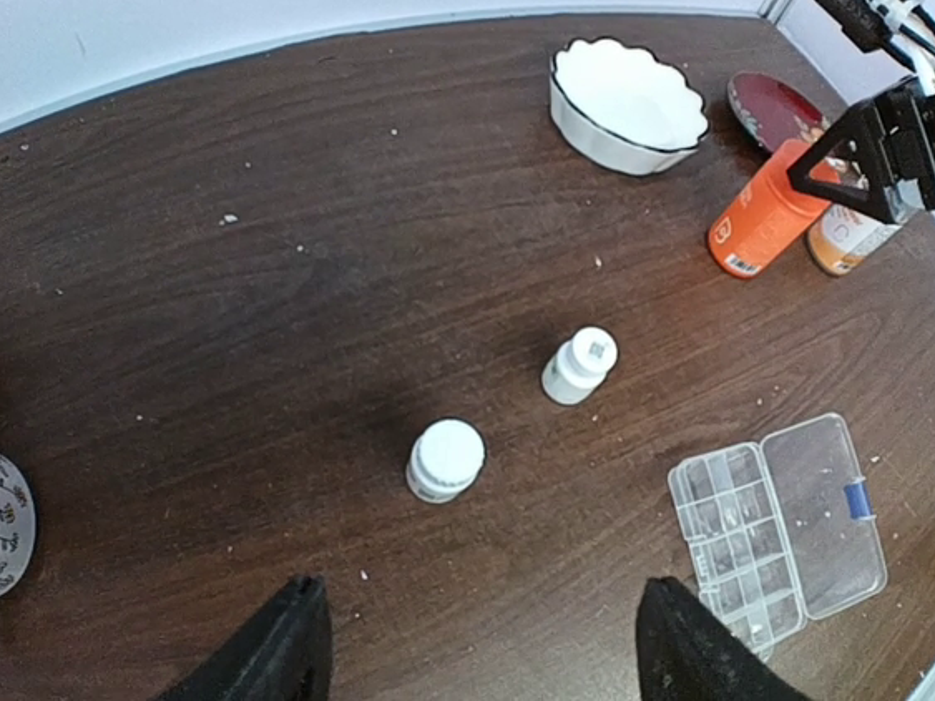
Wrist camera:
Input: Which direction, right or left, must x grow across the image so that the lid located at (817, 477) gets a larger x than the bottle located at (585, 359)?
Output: Right
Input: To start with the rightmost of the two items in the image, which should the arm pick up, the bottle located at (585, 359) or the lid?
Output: The lid
